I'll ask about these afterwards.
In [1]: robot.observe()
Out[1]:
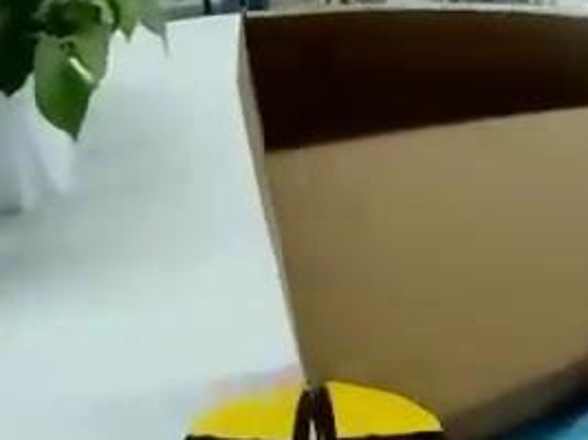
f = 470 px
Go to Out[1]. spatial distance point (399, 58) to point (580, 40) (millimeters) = 115
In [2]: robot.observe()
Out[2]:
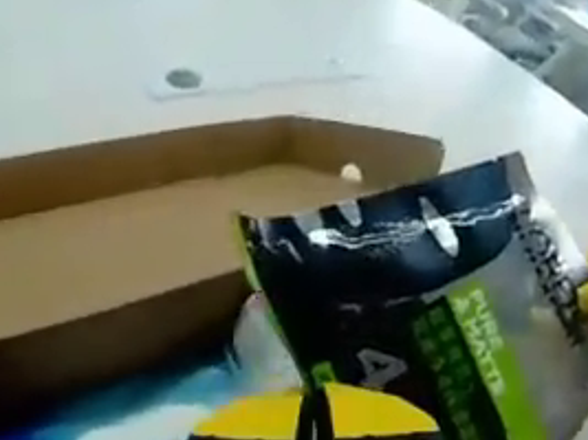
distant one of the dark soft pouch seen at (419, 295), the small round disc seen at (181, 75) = small round disc
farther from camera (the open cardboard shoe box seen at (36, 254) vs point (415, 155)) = point (415, 155)
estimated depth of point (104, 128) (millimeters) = 385
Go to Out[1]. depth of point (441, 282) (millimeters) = 182
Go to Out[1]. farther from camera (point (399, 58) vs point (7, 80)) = point (7, 80)
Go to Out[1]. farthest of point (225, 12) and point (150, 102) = point (225, 12)
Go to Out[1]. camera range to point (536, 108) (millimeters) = 223
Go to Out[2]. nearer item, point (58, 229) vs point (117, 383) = point (117, 383)
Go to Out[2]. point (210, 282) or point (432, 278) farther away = point (210, 282)
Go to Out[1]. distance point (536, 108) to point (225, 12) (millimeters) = 2715
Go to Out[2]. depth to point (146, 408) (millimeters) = 203
